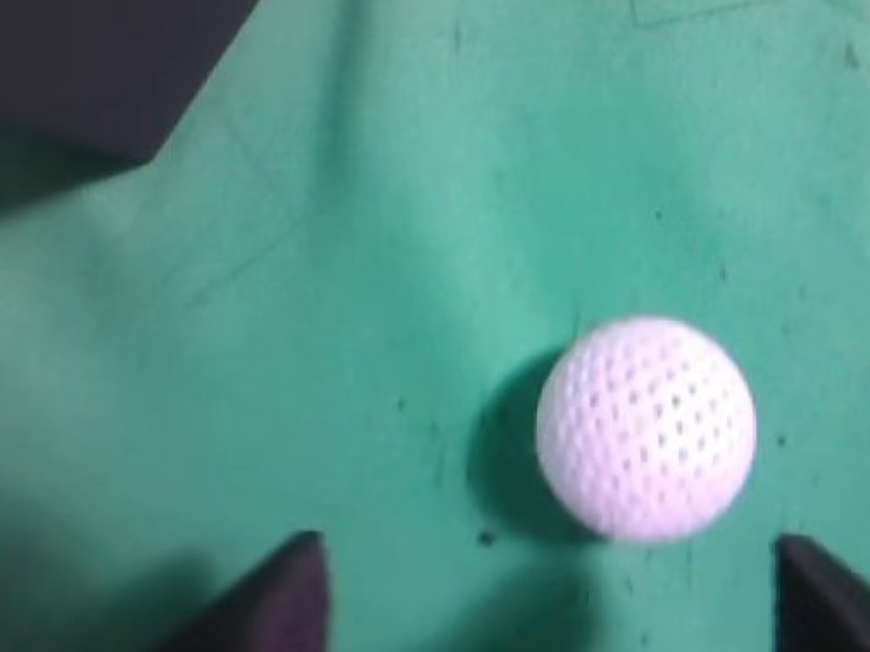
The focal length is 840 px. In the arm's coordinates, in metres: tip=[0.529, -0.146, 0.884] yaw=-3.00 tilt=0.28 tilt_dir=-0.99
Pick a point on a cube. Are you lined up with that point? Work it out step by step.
Cube: pixel (116, 43)
Spot straight below the gripper: (560, 462)
Gap right in the picture: about -0.075 m
Gap up in the picture: about 0.072 m
Picture right, in the arm's axes = (cos(yaw), sin(yaw)) = (cos(-3.00), sin(-3.00)) = (-0.990, -0.141)
Picture up, in the arm's axes = (-sin(yaw), cos(yaw)) = (0.141, -0.990)
Move = gap right * picture right + gap up * picture up = -0.075 * (-0.990, -0.141) + 0.072 * (0.141, -0.990) = (0.084, -0.061) m
Target = tip + move = (0.529, -0.146) + (0.084, -0.061) = (0.613, -0.207) m
Distance to move = sqrt(0.084^2 + (-0.061)^2) = 0.104 m
Lined up (within 0.02 m)? 0.104 >= 0.02, so no
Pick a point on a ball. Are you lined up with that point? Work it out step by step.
Ball: pixel (646, 425)
Spot straight below the gripper: (560, 462)
Gap right in the picture: about 0.014 m
Gap up in the picture: about 0.009 m
Picture right, in the arm's axes = (cos(yaw), sin(yaw)) = (cos(-3.00), sin(-3.00)) = (-0.990, -0.141)
Picture up, in the arm's axes = (-sin(yaw), cos(yaw)) = (0.141, -0.990)
Move = gap right * picture right + gap up * picture up = 0.014 * (-0.990, -0.141) + 0.009 * (0.141, -0.990) = (-0.013, -0.011) m
Target = tip + move = (0.529, -0.146) + (-0.013, -0.011) = (0.516, -0.157) m
Distance to move = sqrt((-0.013)^2 + (-0.011)^2) = 0.017 m
Lined up (within 0.02 m)? 0.017 < 0.02, so yes
